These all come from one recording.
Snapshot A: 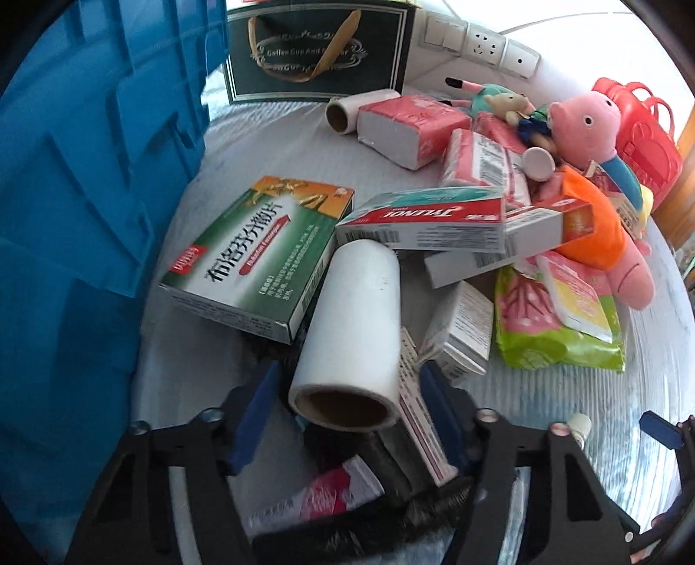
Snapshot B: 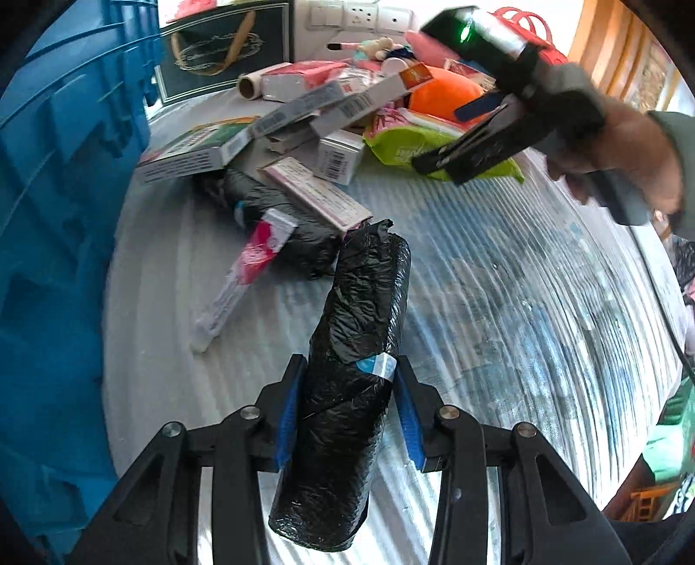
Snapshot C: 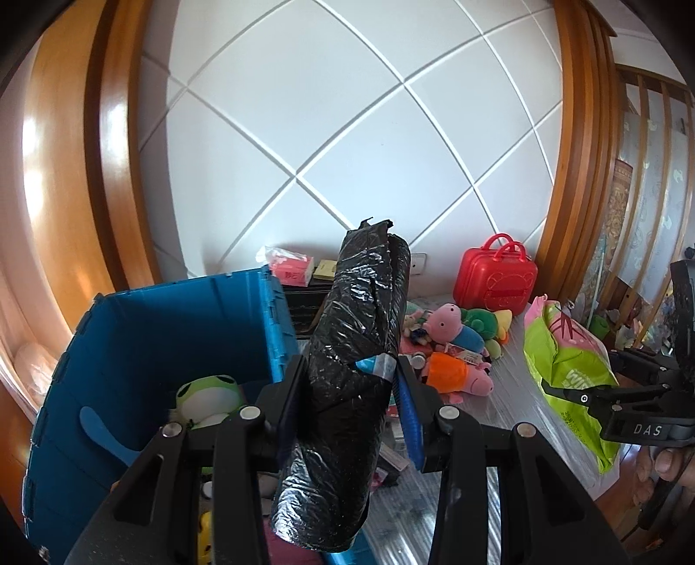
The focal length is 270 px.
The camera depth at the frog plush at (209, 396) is 38.6 centimetres.
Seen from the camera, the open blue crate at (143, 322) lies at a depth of 43.9 centimetres.
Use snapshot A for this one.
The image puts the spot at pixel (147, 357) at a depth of 15.0 centimetres.
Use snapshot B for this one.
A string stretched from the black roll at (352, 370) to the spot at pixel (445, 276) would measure 10.6 centimetres.
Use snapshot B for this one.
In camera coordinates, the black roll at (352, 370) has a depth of 10.4 centimetres.
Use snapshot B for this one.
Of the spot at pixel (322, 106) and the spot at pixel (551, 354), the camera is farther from the spot at pixel (322, 106).
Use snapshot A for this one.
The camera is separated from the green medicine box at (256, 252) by 14.3 centimetres.
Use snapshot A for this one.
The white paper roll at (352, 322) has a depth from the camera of 11.0 centimetres.
